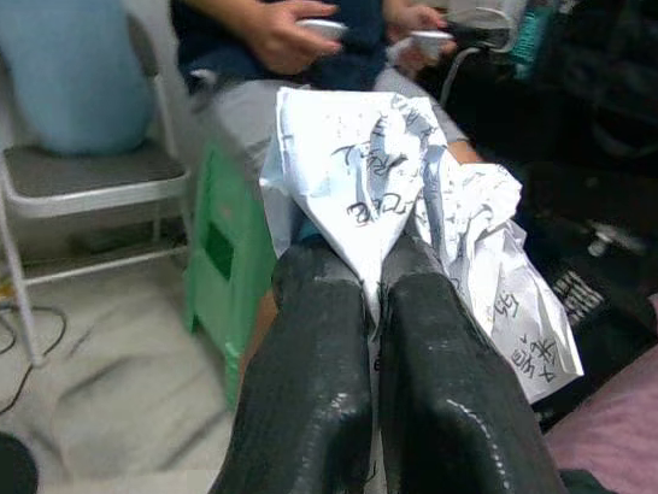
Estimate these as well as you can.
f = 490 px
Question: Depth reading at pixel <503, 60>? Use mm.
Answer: 1141

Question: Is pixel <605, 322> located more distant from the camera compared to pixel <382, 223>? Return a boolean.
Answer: true

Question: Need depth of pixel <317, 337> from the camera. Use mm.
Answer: 61

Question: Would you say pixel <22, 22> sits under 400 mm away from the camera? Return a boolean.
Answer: false

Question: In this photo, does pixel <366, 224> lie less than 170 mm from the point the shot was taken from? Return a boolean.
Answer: true

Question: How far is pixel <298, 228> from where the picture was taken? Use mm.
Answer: 94

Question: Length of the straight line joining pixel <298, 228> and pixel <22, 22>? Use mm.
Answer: 1210

